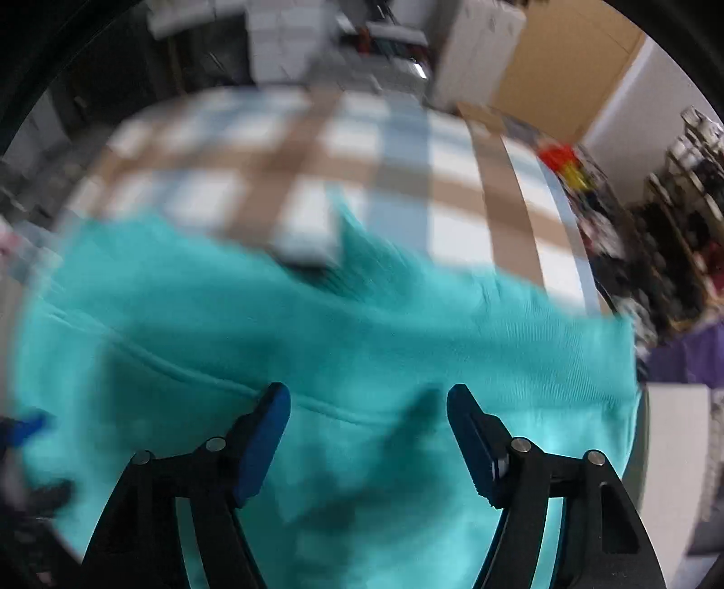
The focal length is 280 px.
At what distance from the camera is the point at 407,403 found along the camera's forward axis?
0.143 metres

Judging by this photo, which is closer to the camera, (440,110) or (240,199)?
(240,199)

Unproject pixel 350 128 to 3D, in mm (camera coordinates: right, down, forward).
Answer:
(-24, -234, 298)

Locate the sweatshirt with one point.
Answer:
(362, 344)

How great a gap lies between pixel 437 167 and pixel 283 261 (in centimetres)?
20.9

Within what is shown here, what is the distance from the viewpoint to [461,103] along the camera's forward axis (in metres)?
0.968

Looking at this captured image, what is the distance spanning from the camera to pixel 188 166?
242mm

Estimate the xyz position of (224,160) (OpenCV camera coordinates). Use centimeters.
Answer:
(-16.5, -17.3, 25.0)

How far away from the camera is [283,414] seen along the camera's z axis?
105 mm

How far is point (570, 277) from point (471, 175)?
167 mm

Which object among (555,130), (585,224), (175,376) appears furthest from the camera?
(555,130)

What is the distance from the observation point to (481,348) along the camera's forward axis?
153 mm

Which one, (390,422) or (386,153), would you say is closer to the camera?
(390,422)

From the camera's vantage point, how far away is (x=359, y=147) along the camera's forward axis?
11.07 inches

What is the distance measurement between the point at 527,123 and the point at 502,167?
1.787 meters

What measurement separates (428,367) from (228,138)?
34.9 cm

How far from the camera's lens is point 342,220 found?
0.746ft

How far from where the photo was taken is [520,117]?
1.346m
